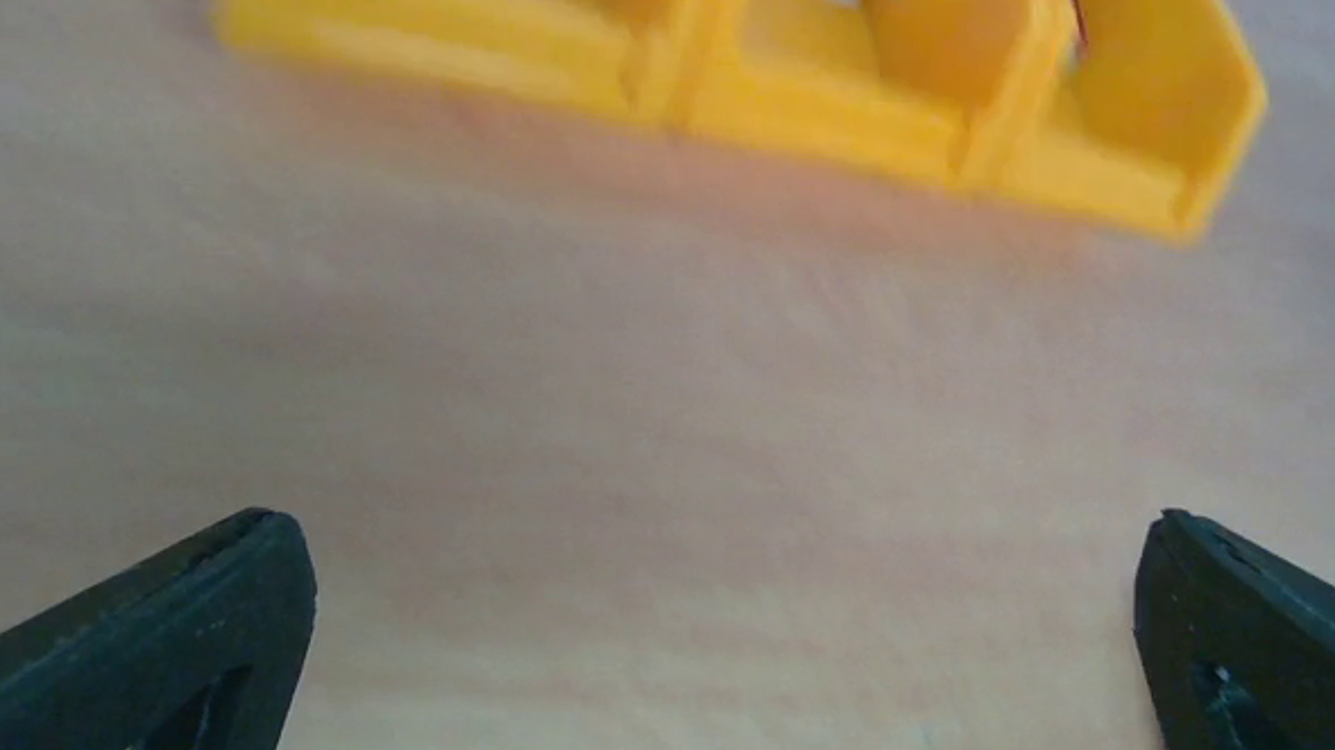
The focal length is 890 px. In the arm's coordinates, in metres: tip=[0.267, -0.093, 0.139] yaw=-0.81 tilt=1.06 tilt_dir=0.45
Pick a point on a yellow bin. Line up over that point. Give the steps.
Yellow bin: at (1136, 134)
Where the gripper would land: (436, 664)
Gap right in the image ≈ 0.256 m
Gap up in the image ≈ 0.223 m
Image right, in the arm's axes = (cos(yaw), sin(yaw)) = (cos(-0.81), sin(-0.81)) = (0.689, -0.724)
Image up, in the arm's axes = (-sin(yaw), cos(yaw)) = (0.724, 0.689)
Move = gap right × image right + gap up × image up = 0.256 × (0.689, -0.724) + 0.223 × (0.724, 0.689) = (0.338, -0.032) m
Goal = tip + move = (0.267, -0.093) + (0.338, -0.032) = (0.605, -0.125) m
Length of the move = √(0.338² + (-0.032)²) = 0.340 m
Lined up before the move (within 0.02 m)? 0.340 ≥ 0.02, so no
